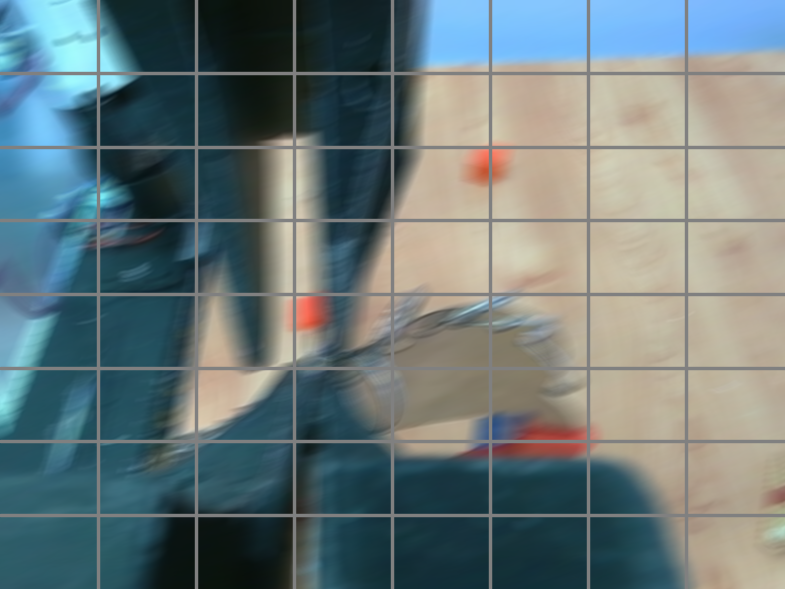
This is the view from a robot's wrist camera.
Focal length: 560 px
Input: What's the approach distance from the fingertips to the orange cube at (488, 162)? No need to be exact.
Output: roughly 37 cm
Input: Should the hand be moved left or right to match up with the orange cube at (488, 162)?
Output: right
